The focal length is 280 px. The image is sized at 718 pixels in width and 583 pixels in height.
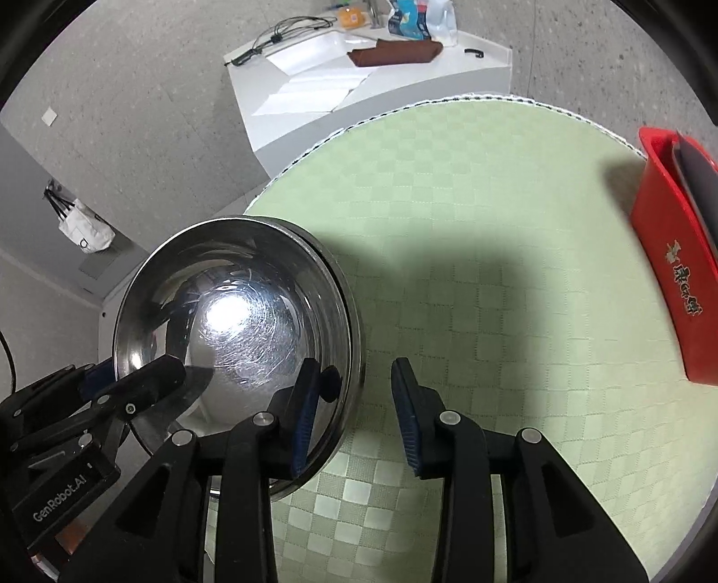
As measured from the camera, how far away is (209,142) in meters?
1.06

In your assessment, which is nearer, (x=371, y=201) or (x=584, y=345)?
(x=584, y=345)

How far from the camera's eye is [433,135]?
0.581 feet

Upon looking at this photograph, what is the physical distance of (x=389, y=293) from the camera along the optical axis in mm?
145

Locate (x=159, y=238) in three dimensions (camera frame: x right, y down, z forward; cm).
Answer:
(-118.5, -34.6, 135.8)

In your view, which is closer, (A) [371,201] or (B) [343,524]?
(B) [343,524]

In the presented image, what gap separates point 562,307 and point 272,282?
163 millimetres

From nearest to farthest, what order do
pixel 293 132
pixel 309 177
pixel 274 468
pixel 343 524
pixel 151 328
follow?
pixel 274 468 < pixel 343 524 < pixel 151 328 < pixel 309 177 < pixel 293 132

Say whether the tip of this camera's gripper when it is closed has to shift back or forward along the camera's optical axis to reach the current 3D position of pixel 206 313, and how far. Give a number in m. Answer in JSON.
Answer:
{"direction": "forward", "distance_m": 0.029}

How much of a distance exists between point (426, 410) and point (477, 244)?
0.10m

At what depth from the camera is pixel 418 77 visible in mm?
338

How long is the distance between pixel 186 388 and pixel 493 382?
0.571 feet

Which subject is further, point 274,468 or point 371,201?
point 371,201

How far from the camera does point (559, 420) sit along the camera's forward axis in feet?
0.33

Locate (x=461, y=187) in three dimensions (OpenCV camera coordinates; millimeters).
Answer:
(68, -68, 157)

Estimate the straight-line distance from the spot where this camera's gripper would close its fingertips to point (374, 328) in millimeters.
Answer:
25

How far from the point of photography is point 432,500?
0.10 metres

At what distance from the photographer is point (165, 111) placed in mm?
798

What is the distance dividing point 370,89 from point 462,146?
0.917 feet

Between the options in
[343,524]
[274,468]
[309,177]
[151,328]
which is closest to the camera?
[274,468]

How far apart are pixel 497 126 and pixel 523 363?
0.586 ft

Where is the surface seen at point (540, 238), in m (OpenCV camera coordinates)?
(0.109, -0.033, 0.132)

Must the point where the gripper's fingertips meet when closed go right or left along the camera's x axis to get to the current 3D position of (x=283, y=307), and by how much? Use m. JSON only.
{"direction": "left", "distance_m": 0.041}

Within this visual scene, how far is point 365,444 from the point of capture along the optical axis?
0.12 m

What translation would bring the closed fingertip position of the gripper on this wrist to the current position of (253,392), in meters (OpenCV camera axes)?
(-0.059, 0.019, 0.015)

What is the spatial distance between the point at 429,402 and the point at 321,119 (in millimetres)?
391

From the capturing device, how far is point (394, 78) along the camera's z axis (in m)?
0.35
